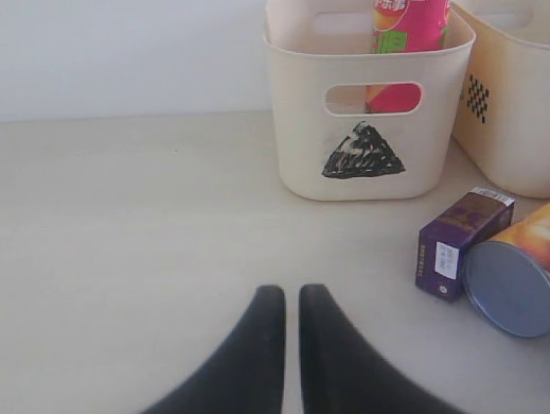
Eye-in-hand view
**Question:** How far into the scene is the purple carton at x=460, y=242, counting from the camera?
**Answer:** 352 mm

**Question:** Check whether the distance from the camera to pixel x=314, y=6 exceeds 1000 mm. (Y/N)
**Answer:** N

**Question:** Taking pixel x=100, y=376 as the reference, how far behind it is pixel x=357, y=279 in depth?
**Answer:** 63 mm

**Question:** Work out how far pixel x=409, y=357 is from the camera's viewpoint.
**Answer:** 339 mm

